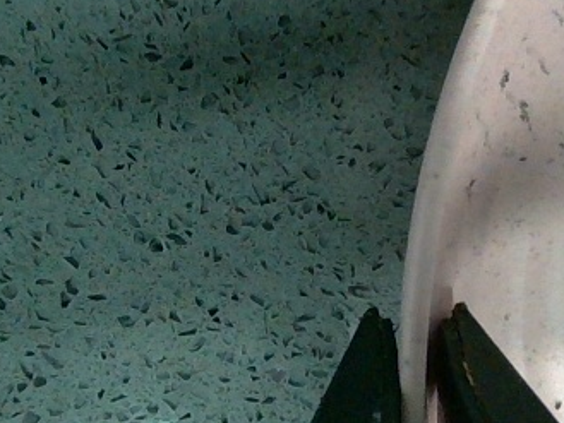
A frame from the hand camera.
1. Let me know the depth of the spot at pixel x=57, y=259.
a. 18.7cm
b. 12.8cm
b
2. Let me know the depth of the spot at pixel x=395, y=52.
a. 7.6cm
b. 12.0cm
b
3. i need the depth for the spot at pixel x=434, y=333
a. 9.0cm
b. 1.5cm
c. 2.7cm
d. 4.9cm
a
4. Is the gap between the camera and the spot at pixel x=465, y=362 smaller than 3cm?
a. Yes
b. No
b
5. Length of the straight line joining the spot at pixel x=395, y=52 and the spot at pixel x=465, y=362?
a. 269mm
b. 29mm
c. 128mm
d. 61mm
d
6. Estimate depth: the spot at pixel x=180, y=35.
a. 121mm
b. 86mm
a
